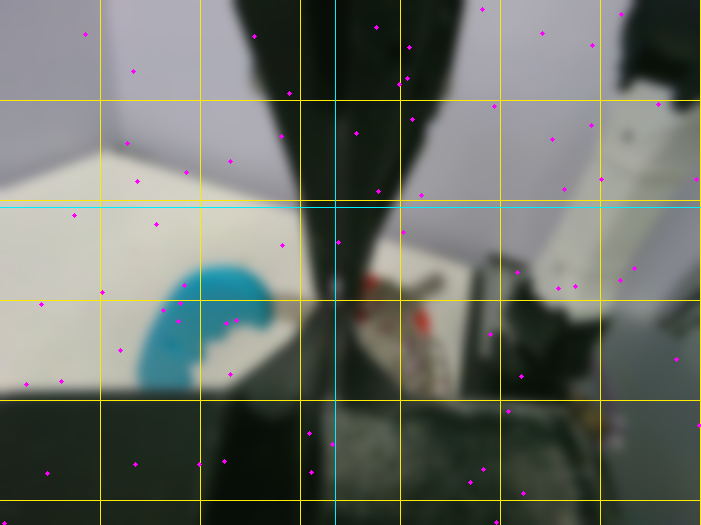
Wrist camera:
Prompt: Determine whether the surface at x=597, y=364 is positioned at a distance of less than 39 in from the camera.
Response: yes

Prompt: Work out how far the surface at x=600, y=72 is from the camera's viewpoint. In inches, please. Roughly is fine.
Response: 22

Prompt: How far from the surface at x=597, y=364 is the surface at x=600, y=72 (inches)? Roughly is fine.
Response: 15

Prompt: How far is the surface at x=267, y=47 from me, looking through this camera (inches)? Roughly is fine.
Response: 4

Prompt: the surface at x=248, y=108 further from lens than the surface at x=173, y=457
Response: yes

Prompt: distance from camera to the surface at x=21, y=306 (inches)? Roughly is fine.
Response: 18

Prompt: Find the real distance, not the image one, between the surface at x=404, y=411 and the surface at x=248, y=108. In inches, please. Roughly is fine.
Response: 31

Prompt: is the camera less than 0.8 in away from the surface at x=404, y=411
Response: no

